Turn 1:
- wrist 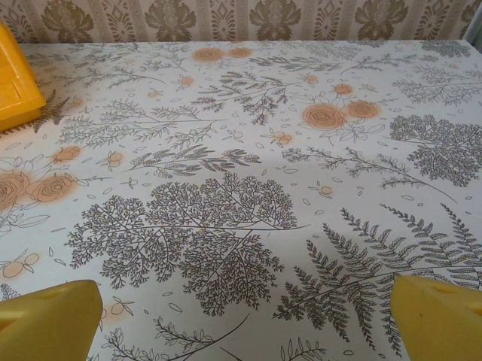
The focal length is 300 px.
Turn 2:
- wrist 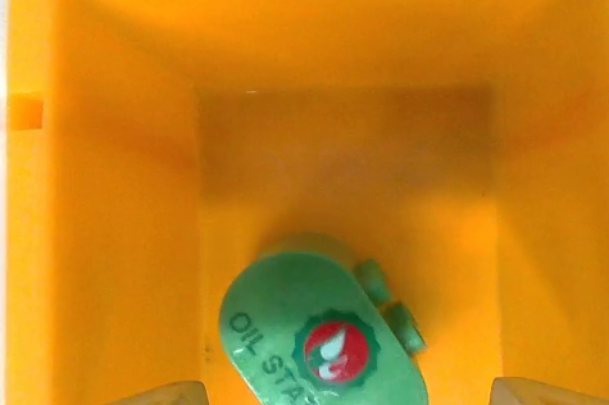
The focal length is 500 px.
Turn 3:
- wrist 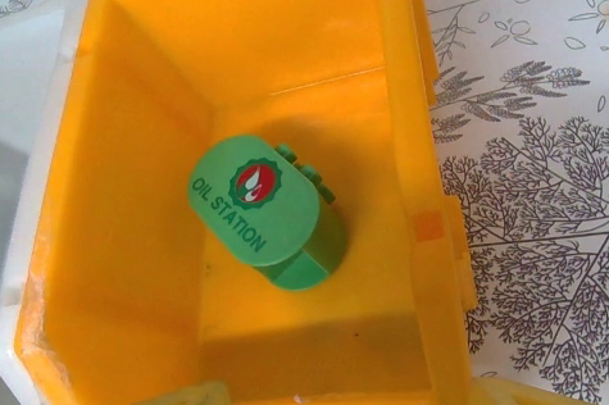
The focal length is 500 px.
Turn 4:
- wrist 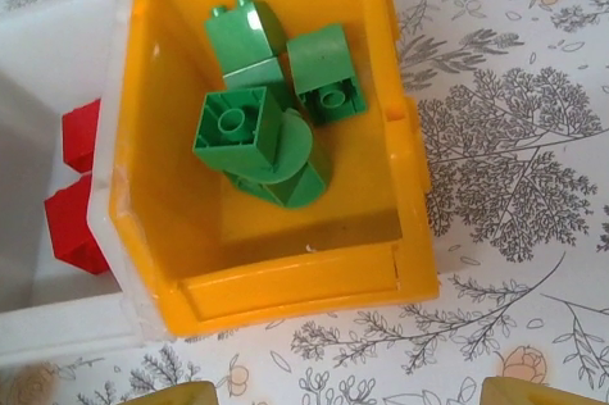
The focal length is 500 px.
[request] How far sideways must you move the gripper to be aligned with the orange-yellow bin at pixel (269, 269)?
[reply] left 31 millimetres
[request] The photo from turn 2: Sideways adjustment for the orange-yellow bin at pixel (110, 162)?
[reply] left 53 millimetres
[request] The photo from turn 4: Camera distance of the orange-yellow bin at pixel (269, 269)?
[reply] 206 millimetres
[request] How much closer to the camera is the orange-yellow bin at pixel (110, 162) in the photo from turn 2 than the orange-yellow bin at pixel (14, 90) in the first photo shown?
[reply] 143 millimetres
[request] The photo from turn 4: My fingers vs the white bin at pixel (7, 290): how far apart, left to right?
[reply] left 184 millimetres
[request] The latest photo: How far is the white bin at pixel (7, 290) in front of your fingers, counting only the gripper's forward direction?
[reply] 159 millimetres
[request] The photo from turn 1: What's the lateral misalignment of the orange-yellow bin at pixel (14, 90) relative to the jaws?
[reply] left 200 millimetres
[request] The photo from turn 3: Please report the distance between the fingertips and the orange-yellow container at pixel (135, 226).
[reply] 123 millimetres
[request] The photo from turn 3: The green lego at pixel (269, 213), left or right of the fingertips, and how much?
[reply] left 27 millimetres
